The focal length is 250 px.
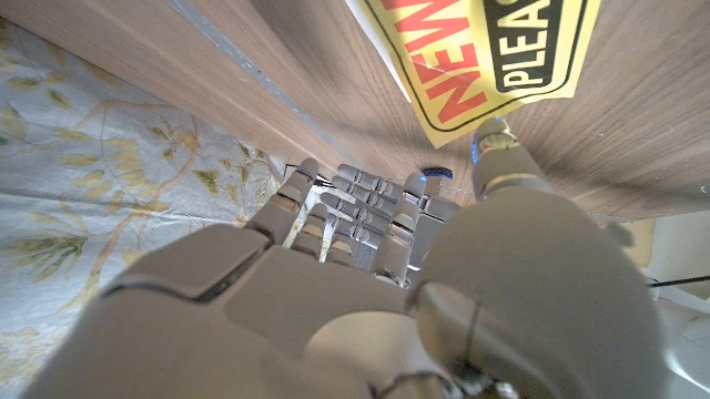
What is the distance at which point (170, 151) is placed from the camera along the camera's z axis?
0.389 m

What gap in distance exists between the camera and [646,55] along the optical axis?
0.122 meters

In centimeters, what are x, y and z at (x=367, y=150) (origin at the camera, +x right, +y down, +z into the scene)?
(1.3, -8.3, 38.1)

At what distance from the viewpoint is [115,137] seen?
0.328 meters

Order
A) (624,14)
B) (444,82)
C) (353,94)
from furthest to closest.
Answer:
(353,94), (444,82), (624,14)

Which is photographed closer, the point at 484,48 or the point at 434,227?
the point at 484,48

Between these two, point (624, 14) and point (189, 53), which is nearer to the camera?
point (624, 14)

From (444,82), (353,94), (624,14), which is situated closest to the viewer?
(624,14)

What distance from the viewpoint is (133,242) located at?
0.349m

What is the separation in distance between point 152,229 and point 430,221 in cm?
40.0

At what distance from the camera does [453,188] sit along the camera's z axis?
1.598ft

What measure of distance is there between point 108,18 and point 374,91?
230 millimetres

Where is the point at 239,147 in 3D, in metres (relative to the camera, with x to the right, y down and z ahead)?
(-0.261, -0.121, 0.534)

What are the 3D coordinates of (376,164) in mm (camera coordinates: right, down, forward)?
(32, -74, 454)

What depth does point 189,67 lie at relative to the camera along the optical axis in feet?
0.844

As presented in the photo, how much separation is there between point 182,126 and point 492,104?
0.463m

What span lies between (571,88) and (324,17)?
0.157m

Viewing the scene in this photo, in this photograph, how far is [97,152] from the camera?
12.31 inches

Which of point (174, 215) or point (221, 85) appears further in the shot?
point (174, 215)

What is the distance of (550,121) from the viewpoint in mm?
192

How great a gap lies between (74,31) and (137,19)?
111mm

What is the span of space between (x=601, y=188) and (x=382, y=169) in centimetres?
31.1

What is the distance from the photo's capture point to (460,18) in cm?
12.6
